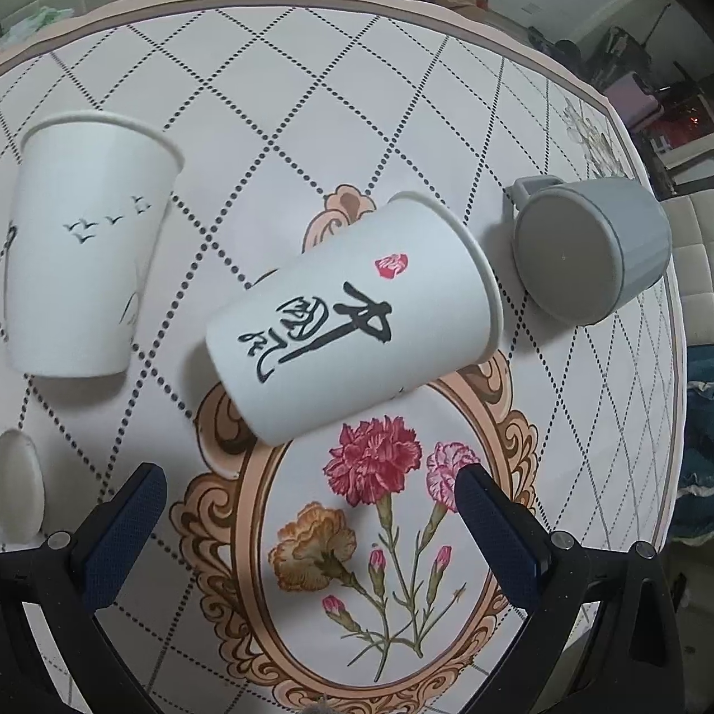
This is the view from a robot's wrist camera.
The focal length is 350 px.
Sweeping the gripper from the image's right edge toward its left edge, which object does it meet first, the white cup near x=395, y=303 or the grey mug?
the grey mug
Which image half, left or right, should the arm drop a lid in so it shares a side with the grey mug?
right
